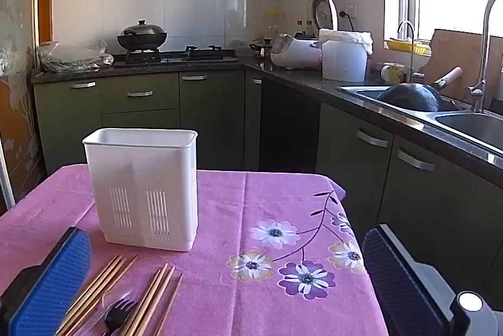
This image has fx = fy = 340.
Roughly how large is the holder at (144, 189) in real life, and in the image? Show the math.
Physical size ≈ 16.5 cm
Edges: (140, 128), (140, 246)
Apparent size = 246 − 128 = 118 px
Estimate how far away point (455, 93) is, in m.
1.018
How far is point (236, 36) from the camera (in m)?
2.460
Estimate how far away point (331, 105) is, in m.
1.099
